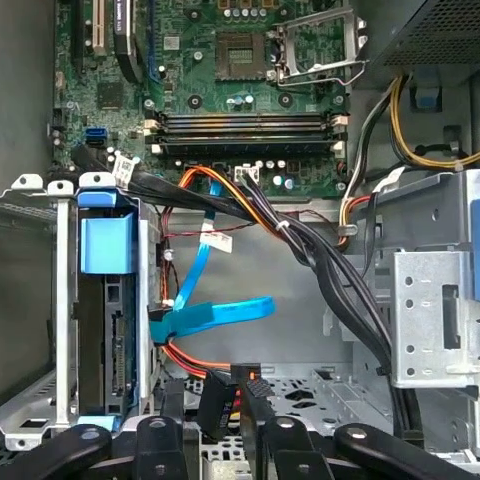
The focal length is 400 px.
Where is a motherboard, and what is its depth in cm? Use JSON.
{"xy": [167, 84], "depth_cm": 33.0}
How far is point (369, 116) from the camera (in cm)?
31.7
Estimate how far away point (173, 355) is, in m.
0.243
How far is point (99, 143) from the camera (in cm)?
32.3
